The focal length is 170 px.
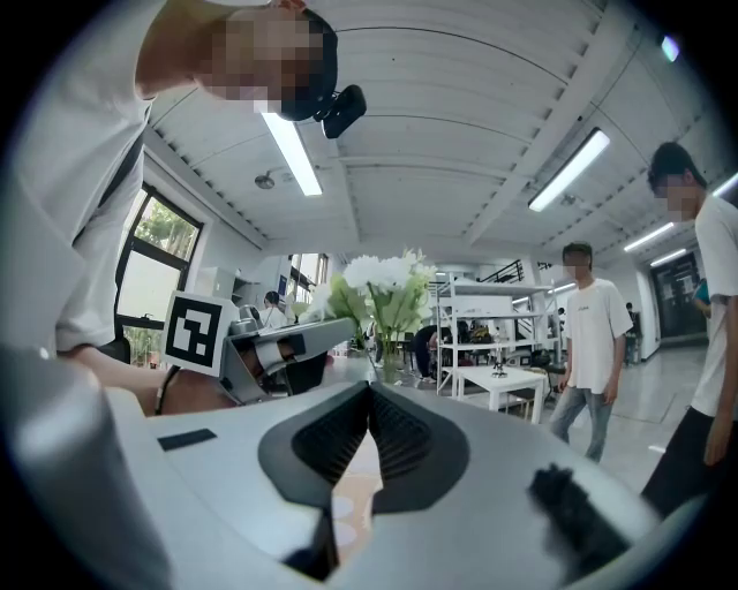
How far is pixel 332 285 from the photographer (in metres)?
0.19

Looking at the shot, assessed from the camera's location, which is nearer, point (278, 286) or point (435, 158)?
point (435, 158)

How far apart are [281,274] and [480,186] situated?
161.00 inches

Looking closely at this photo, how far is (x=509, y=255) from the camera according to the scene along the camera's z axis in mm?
2794

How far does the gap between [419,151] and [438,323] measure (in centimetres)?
228.4

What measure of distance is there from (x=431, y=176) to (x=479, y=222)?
1.15 metres

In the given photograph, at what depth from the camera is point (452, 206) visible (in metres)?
2.17

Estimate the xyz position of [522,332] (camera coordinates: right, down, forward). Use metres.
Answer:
(5.455, 1.361, 4.988)

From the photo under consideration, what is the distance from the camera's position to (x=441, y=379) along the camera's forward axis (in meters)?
2.47

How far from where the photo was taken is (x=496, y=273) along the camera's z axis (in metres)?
6.59

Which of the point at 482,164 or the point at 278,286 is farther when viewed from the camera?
the point at 278,286

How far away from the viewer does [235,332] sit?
0.464 feet

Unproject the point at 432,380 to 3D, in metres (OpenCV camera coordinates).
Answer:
(1.165, 1.614, 2.951)

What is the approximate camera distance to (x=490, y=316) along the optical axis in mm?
2124

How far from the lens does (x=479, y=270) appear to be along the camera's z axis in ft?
22.37

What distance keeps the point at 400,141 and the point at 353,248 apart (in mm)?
1831

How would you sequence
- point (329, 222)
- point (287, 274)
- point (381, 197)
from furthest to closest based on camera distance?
1. point (287, 274)
2. point (329, 222)
3. point (381, 197)
